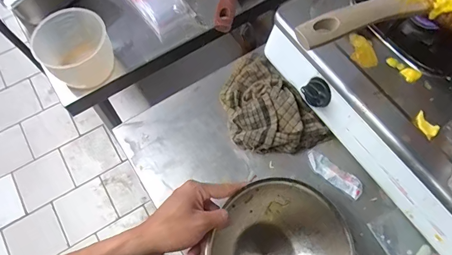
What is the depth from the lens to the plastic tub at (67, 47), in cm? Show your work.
Opposite edges: (30, 47), (112, 48)
Real size across the view ≈ 14.3 cm
Size in the image = √((112 - 30)² + (48 - 47)²) = 82 px
Focal length ≈ 360 px
Depth = focal length × real size / size in the image = 360 × 14.3 / 82 = 62.8 cm
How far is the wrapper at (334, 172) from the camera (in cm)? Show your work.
Opposite edges: (307, 156), (362, 193)
Real size across the view ≈ 10.4 cm
Size in the image = √((362 - 307)² + (193 - 156)²) = 66 px
Depth = focal length × real size / size in the image = 360 × 10.4 / 66 = 56.7 cm
